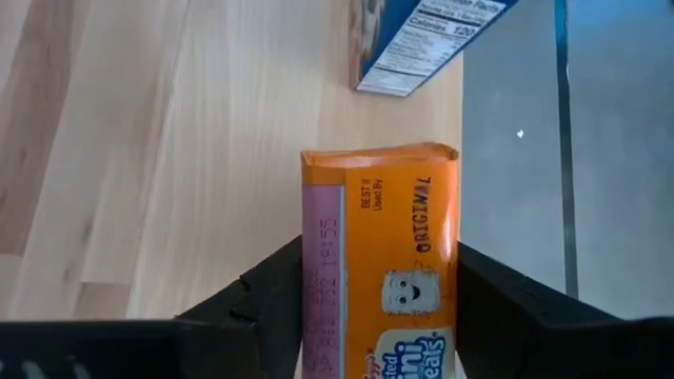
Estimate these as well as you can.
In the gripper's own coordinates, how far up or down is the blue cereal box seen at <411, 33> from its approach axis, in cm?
up 7.0 cm
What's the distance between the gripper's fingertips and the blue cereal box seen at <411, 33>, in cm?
approximately 11.3 cm
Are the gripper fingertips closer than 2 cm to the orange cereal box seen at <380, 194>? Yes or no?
no
